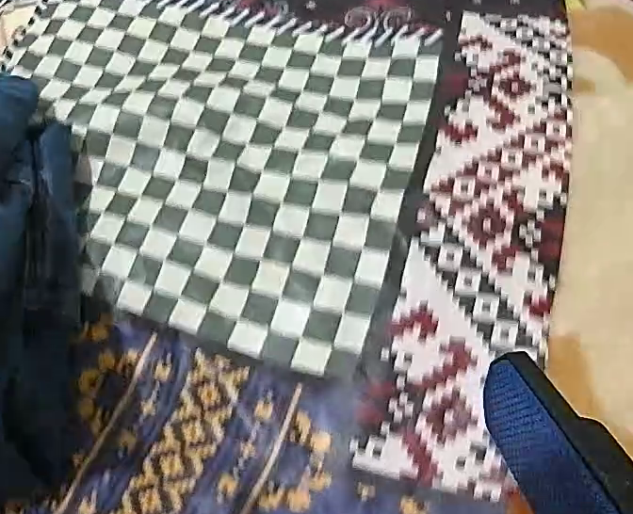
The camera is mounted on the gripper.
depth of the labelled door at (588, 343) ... not in the image
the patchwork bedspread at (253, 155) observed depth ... 28.8 cm
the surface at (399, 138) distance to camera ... 27.9 cm
